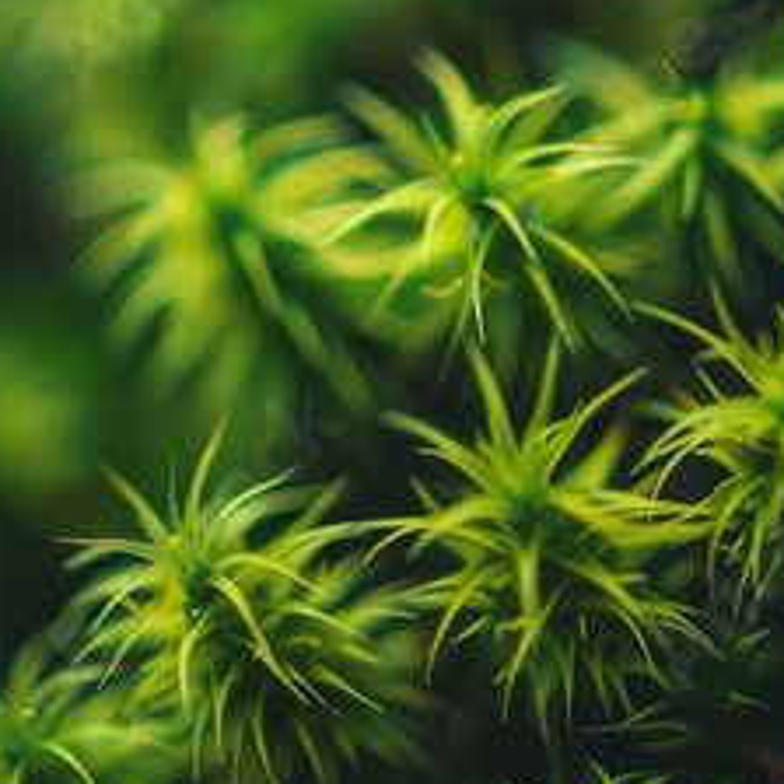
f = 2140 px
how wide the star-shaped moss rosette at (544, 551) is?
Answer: 15 millimetres.
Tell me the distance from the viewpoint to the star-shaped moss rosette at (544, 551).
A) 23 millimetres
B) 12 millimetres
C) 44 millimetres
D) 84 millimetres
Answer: D
